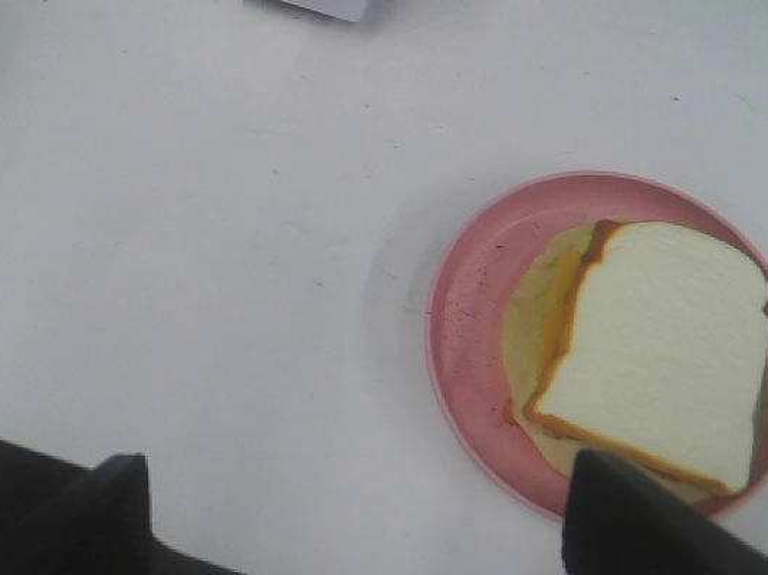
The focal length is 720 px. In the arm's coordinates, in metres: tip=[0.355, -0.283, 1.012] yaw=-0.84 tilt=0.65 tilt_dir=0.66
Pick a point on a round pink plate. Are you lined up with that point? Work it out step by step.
Round pink plate: at (468, 304)
Going straight down, the gripper lands at: (319, 522)
Gap right in the picture ≈ 0.087 m
Gap up in the picture ≈ 0.125 m
Picture right, in the arm's axes = (cos(yaw), sin(yaw)) = (cos(-0.84), sin(-0.84)) = (0.667, -0.745)
Picture up, in the arm's axes = (-sin(yaw), cos(yaw)) = (0.745, 0.667)
Move = gap right × picture right + gap up × picture up = 0.087 × (0.667, -0.745) + 0.125 × (0.745, 0.667) = (0.151, 0.019) m
Goal = tip + move = (0.355, -0.283) + (0.151, 0.019) = (0.506, -0.264) m
Distance to move = √(0.151² + 0.019²) = 0.152 m
Lined up (within 0.02 m)? 0.152 ≥ 0.02, so no
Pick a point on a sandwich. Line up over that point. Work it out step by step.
Sandwich: at (659, 354)
Going straight down, the gripper lands at: (319, 522)
Gap right in the picture ≈ 0.172 m
Gap up in the picture ≈ 0.082 m
Picture right, in the arm's axes = (cos(yaw), sin(yaw)) = (cos(-0.84), sin(-0.84)) = (0.667, -0.745)
Picture up, in the arm's axes = (-sin(yaw), cos(yaw)) = (0.745, 0.667)
Move = gap right × picture right + gap up × picture up = 0.172 × (0.667, -0.745) + 0.082 × (0.745, 0.667) = (0.176, -0.073) m
Goal = tip + move = (0.355, -0.283) + (0.176, -0.073) = (0.531, -0.356) m
Distance to move = √(0.176² + (-0.073)²) = 0.191 m
Lined up to begin with (within 0.02 m)? 0.191 ≥ 0.02, so no
